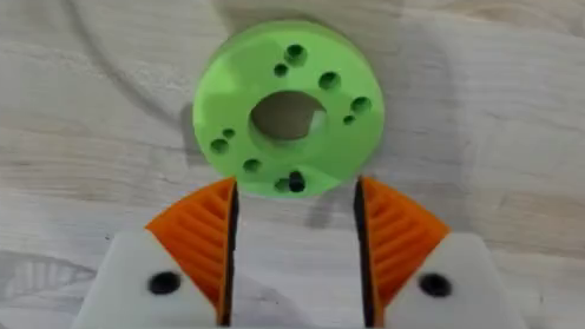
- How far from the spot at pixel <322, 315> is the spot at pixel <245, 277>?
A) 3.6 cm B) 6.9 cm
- B
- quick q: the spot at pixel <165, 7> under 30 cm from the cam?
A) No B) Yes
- B
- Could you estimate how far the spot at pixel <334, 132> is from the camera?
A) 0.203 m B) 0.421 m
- A
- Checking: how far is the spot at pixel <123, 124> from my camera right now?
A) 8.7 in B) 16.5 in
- A
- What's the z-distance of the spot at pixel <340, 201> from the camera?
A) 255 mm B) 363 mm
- A
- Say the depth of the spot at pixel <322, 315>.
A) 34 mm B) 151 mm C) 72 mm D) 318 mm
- D
